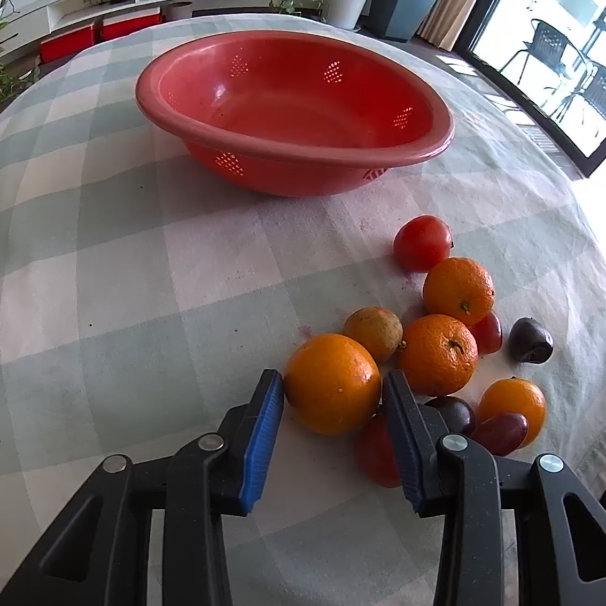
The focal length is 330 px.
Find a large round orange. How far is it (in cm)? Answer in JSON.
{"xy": [332, 382], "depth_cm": 11.0}
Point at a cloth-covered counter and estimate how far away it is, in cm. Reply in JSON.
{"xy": [74, 286], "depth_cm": 13.1}
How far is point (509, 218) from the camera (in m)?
0.240
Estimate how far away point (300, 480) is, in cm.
12.2
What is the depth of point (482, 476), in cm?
6.2
